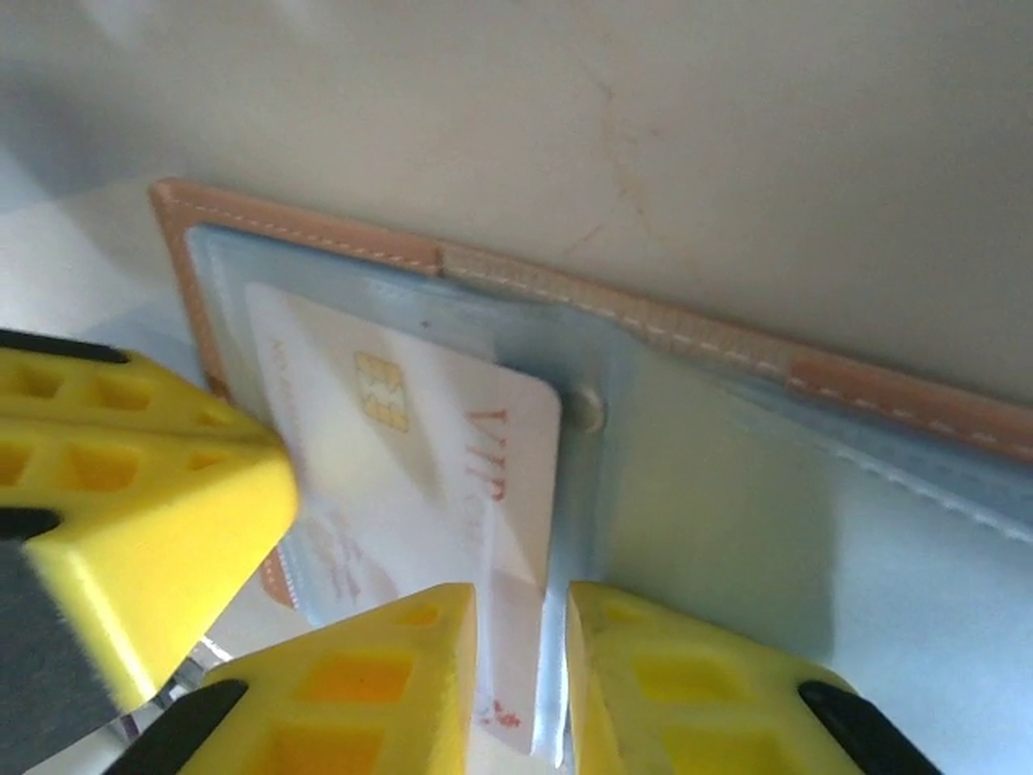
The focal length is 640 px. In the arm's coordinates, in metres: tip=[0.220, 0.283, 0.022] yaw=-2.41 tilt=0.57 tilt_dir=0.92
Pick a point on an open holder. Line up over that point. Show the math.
Open holder: pixel (807, 380)
Spot straight below the gripper: (532, 600)
Offset right in the picture ~ 0.027 m
Offset up in the picture ~ 0.045 m
Picture right, in the arm's axes = (cos(yaw), sin(yaw)) = (cos(-2.41), sin(-2.41)) = (-0.744, -0.668)
Picture up, in the arm's axes = (-sin(yaw), cos(yaw)) = (0.668, -0.744)
Move = offset right * picture right + offset up * picture up = 0.027 * (-0.744, -0.668) + 0.045 * (0.668, -0.744) = (0.010, -0.052) m
New position = tip + move = (0.220, 0.283) + (0.010, -0.052) = (0.230, 0.231) m
Distance to move = sqrt(0.010**2 + (-0.052)**2) = 0.053 m
Lined up before the move (within 0.02 m)? 0.053 >= 0.02, so no
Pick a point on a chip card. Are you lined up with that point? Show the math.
Chip card: pixel (428, 469)
Spot straight below the gripper: (532, 600)
Offset right in the picture ~ -0.019 m
Offset up in the picture ~ 0.018 m
Picture right, in the arm's axes = (cos(yaw), sin(yaw)) = (cos(-2.41), sin(-2.41)) = (-0.744, -0.668)
Picture up, in the arm's axes = (-sin(yaw), cos(yaw)) = (0.668, -0.744)
Move = offset right * picture right + offset up * picture up = -0.019 * (-0.744, -0.668) + 0.018 * (0.668, -0.744) = (0.026, -0.001) m
New position = tip + move = (0.220, 0.283) + (0.026, -0.001) = (0.246, 0.282) m
Distance to move = sqrt(0.026**2 + (-0.001)**2) = 0.026 m
Lined up (within 0.02 m)? 0.026 >= 0.02, so no
